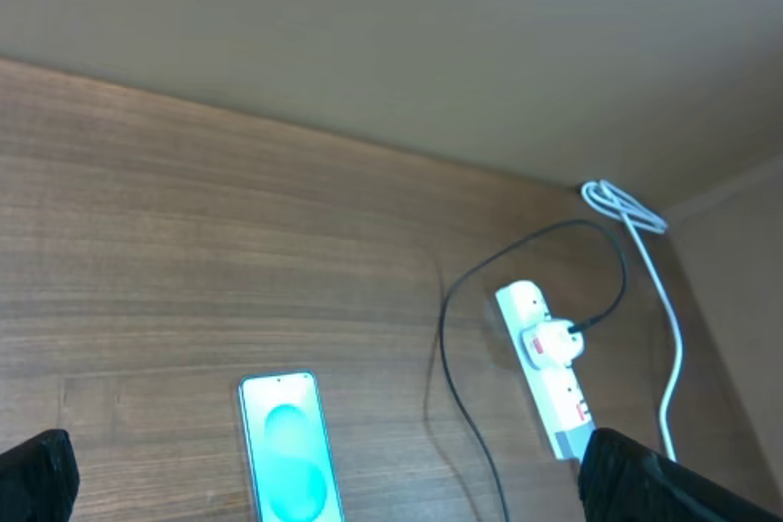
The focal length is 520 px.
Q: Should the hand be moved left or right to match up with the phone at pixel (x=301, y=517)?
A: I'm going with left.
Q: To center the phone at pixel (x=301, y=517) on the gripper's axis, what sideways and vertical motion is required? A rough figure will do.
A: Move 2 cm left and 28 cm down.
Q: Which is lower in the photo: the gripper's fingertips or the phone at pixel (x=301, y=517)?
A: In the photo, the phone at pixel (x=301, y=517) appears lower than the gripper's fingertips.
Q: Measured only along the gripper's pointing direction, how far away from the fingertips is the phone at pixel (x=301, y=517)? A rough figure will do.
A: It's 21 cm.
